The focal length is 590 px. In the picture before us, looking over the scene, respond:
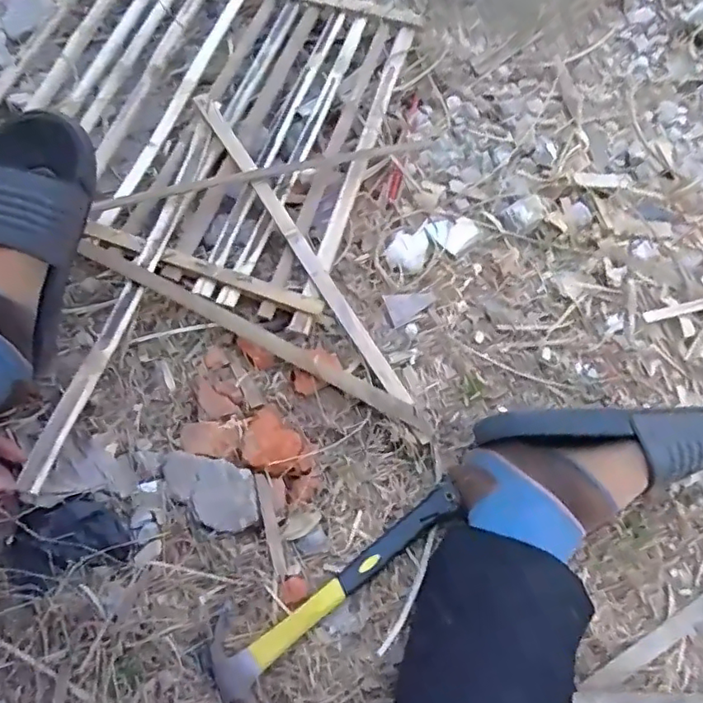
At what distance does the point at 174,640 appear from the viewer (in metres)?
0.477

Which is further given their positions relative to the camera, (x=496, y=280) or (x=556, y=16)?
(x=556, y=16)

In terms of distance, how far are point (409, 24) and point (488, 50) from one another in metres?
0.120

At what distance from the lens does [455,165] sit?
2.597ft

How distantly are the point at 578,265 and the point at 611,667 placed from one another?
0.452 metres

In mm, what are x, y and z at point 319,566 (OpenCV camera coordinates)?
(-29, 194, 524)

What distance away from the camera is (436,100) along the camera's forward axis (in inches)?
32.64

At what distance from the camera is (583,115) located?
32.94 inches

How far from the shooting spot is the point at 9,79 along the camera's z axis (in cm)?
73.9

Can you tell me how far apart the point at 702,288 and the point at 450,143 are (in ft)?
1.176

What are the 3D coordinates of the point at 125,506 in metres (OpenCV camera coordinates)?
(-0.211, 0.144, 0.534)

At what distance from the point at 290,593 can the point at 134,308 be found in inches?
12.69

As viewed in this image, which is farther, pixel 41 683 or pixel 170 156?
pixel 170 156

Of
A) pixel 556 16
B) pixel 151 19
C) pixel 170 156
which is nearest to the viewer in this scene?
pixel 170 156

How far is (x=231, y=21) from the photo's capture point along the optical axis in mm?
821

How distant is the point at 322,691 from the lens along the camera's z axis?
0.471 metres

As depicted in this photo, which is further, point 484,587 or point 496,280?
point 496,280

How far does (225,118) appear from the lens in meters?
0.739

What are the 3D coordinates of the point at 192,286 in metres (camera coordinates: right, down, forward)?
(-0.174, -0.070, 0.643)

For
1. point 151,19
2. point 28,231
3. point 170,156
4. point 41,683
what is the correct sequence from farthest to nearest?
point 151,19
point 170,156
point 28,231
point 41,683

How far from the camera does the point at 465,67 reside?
85.6 centimetres

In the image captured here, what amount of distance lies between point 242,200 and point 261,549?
39.8cm

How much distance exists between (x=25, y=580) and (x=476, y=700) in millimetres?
382
